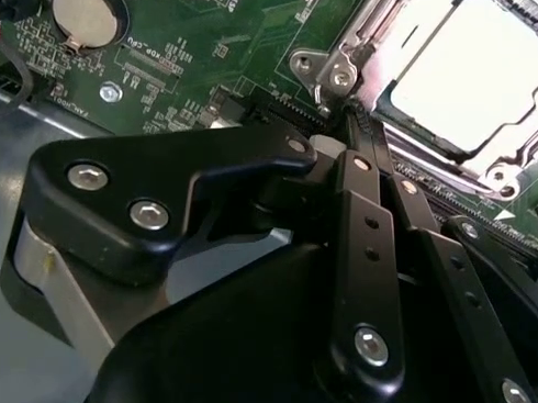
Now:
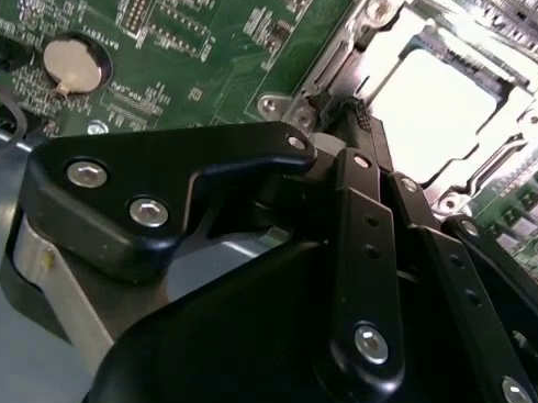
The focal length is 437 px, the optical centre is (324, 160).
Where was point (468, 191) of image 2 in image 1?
[518, 162]
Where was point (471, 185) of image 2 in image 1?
[522, 154]
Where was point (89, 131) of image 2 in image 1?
[101, 96]
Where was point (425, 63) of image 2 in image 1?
[482, 9]
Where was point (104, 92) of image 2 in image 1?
[119, 49]
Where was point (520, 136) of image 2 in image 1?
out of view
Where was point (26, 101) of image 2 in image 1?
[32, 60]
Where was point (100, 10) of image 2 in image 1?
out of view
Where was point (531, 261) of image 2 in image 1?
out of view
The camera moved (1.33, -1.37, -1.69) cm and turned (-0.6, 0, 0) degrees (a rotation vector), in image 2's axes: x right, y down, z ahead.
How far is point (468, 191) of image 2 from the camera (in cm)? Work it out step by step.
Same point in image 1: (518, 162)
Lens distortion: small
With the camera's turn undone = (518, 162) rotated by (0.6, 0, 0) degrees = (518, 157)
Shift in x = 518 - 468 = 50 px
Pixels from centre = 518 - 324 = 194 px
Depth = (focal length * move right - pixels from centre * move ahead) / shift = (437 * 1.33 - 194 * (-1.69)) / 50 = (581.21 - (-327.86)) / 50 = 909.07 / 50 = 18.2 cm
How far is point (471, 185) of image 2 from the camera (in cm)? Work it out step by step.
Same point in image 1: (522, 154)
Lens distortion: small
With the camera's turn undone = (522, 154) rotated by (0.6, 0, 0) degrees = (522, 149)
Shift in x = 522 - 471 = 51 px
Pixels from centre = 522 - 324 = 198 px
Depth = (focal length * move right - pixels from centre * move ahead) / shift = (437 * 1.33 - 198 * (-1.69)) / 51 = (581.21 - (-334.62)) / 51 = 915.83 / 51 = 18.0 cm
